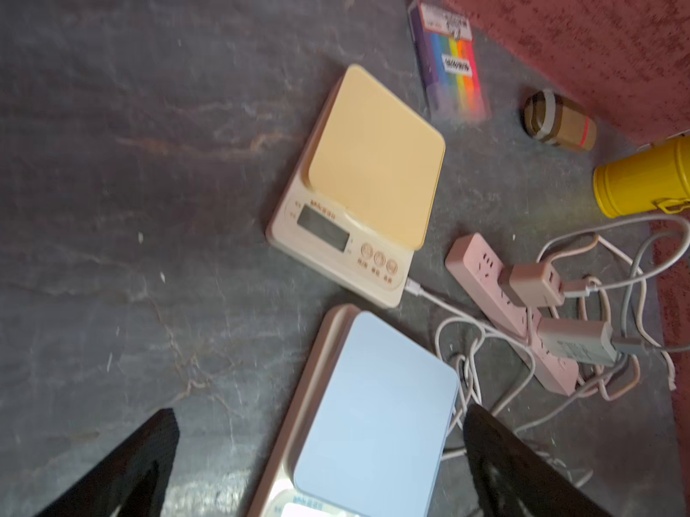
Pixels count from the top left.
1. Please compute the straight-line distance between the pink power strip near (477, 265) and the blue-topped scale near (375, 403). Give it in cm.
about 18 cm
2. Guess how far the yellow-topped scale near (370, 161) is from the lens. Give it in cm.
about 26 cm
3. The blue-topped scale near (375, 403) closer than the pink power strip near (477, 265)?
yep
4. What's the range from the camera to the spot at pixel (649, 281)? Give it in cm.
about 62 cm
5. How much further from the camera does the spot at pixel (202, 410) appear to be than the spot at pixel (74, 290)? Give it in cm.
about 3 cm
